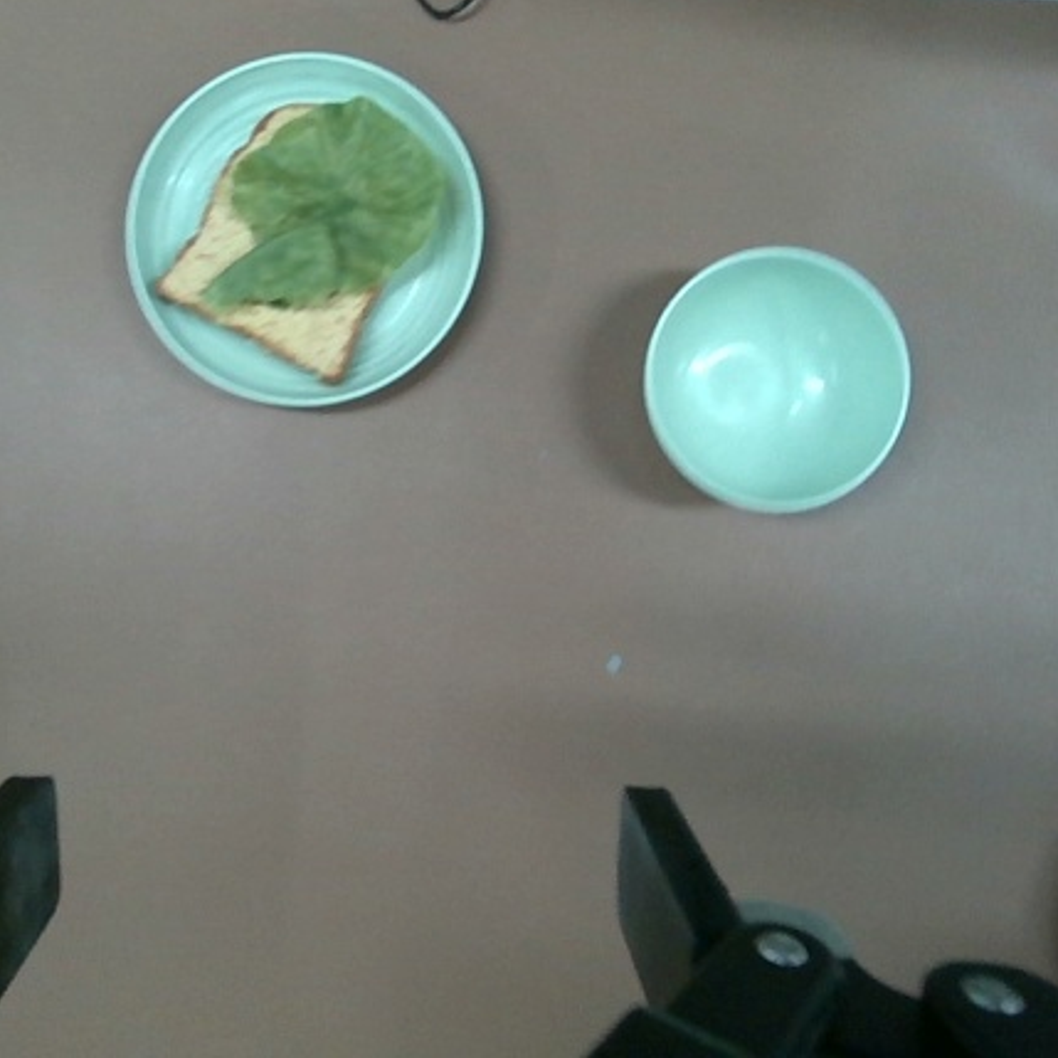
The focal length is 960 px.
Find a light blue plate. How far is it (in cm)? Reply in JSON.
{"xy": [208, 127], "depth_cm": 54.9}
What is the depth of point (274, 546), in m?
0.551
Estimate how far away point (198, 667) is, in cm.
55.0
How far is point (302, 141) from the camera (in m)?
0.533
